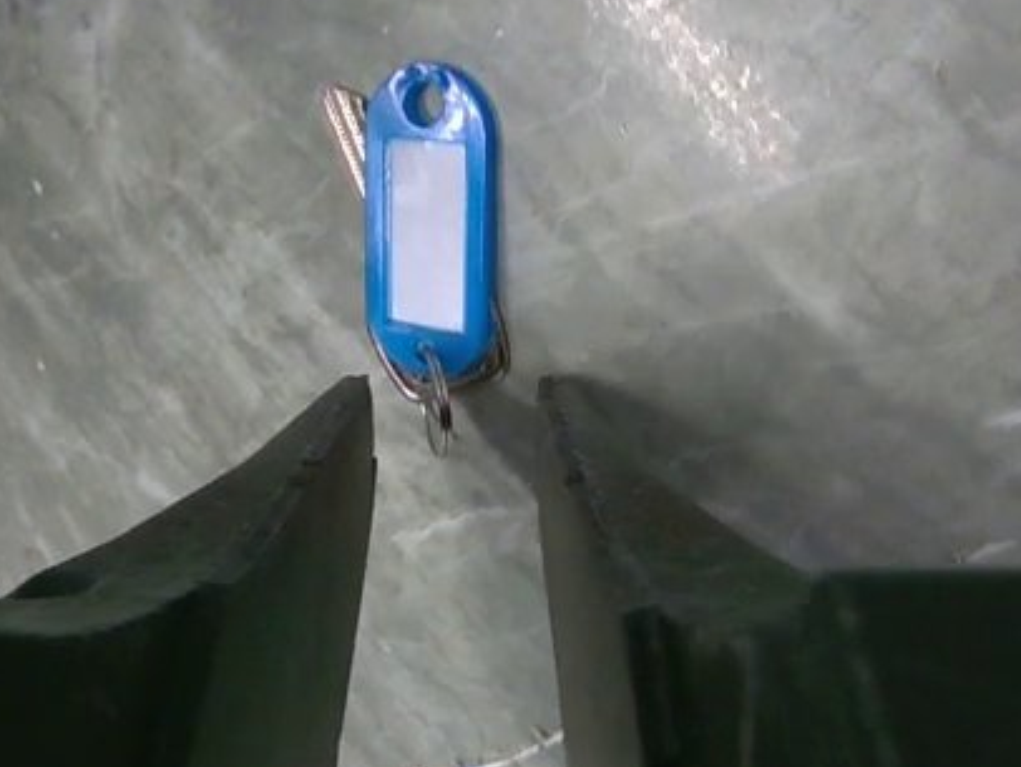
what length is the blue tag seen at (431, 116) 1.7 inches
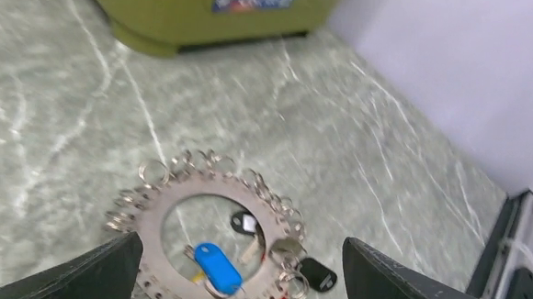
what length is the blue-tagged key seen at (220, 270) 1.9 inches
